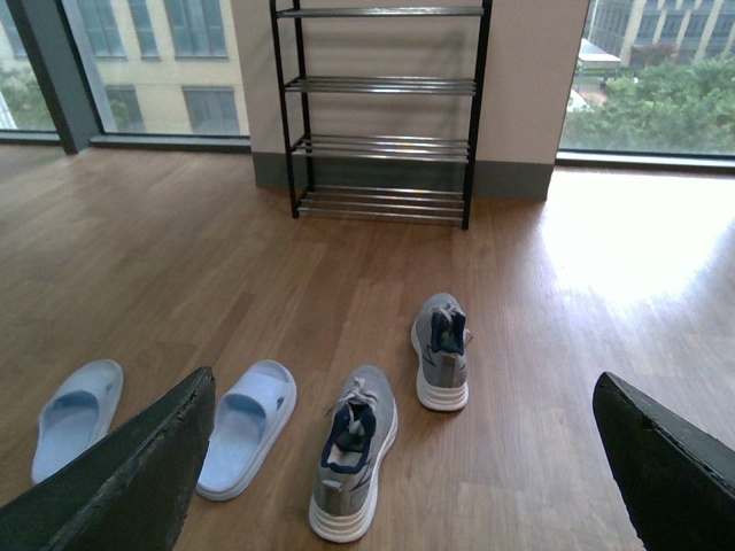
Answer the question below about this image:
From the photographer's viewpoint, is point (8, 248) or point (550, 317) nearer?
point (550, 317)

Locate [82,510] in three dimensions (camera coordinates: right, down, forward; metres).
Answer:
(-0.038, 0.031, 0.061)

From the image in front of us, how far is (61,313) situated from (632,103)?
6.345 ft

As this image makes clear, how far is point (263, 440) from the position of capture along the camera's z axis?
68.0cm

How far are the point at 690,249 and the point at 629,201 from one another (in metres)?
0.338

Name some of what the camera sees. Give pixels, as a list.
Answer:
- rack (380, 86)

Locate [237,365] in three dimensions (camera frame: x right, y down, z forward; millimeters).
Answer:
(-240, 156, 839)

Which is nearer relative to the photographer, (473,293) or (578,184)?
(473,293)

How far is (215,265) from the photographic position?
114.4cm

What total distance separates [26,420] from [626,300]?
1.181 meters

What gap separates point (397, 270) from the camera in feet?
3.676

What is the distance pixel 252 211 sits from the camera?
1.435 m

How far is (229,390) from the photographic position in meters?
0.716

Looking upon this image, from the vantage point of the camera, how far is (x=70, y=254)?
119.4cm

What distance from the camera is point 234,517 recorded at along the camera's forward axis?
2.010 ft

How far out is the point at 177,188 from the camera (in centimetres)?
159.5

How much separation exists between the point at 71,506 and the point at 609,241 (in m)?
1.382
